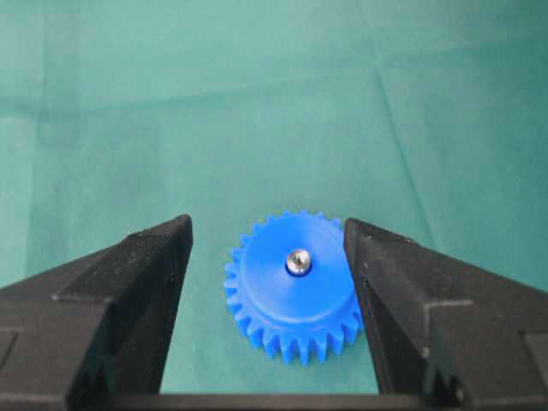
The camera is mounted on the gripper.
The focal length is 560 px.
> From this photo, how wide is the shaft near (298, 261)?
1.2 cm
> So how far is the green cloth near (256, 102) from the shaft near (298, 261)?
14.9 cm
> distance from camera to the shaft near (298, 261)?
27.4 cm
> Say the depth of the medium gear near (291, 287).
27.0 cm
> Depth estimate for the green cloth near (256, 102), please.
38.2 cm
